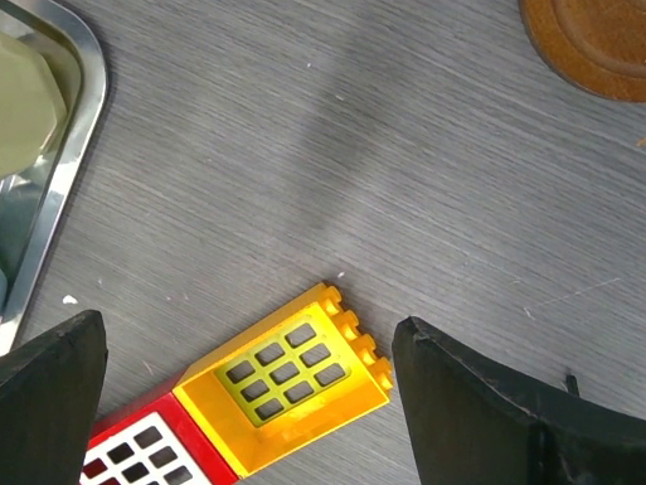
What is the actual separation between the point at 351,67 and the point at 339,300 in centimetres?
11.7

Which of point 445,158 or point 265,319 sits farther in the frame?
point 265,319

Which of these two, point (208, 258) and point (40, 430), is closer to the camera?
point (40, 430)

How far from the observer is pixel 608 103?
0.26 metres

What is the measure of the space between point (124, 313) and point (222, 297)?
6.6 centimetres

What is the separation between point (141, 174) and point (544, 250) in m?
0.21

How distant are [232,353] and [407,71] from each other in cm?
16.3

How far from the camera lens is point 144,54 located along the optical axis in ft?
0.92

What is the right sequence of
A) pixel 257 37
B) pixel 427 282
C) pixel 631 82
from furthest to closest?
1. pixel 427 282
2. pixel 257 37
3. pixel 631 82

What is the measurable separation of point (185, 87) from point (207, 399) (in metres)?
0.17

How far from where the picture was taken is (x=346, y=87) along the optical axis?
26.9 cm

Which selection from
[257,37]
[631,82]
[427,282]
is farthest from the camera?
[427,282]

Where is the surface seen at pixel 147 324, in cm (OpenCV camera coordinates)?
(-10.7, 5.0, 32.1)

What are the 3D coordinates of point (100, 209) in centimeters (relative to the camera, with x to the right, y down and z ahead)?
(-13.0, -1.9, 30.6)

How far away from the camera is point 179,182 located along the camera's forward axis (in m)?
0.29

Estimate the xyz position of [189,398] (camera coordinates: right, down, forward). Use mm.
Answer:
(-72, 84, 285)

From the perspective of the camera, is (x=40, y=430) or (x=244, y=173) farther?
(x=244, y=173)

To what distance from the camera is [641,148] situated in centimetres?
25.9

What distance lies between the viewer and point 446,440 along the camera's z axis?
0.11 m

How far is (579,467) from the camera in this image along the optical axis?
0.07m

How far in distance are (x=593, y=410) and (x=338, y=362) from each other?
225mm

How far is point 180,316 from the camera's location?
31.7cm

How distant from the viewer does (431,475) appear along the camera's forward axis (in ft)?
0.39
